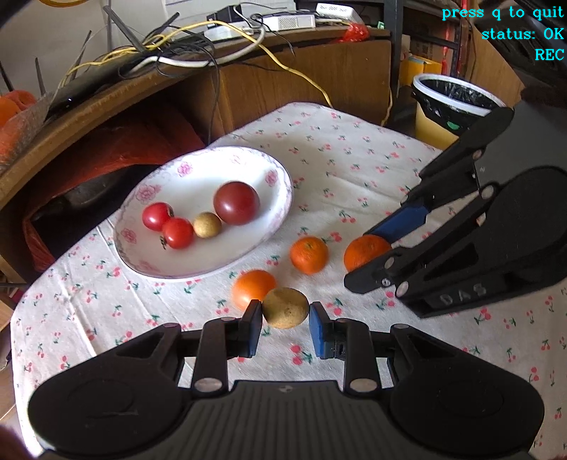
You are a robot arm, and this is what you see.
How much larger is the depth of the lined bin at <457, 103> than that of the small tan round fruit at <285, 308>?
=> 10 in
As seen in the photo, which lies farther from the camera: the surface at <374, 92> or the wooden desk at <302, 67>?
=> the surface at <374, 92>
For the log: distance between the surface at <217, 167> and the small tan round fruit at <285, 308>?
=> 8 in
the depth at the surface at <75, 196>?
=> 12 in
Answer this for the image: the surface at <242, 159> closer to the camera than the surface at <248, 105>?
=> yes
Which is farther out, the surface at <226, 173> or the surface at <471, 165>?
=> the surface at <226, 173>
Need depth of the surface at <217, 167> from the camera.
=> 12 in
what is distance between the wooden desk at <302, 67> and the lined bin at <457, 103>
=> 13 in
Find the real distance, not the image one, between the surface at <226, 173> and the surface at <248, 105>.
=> 6 in
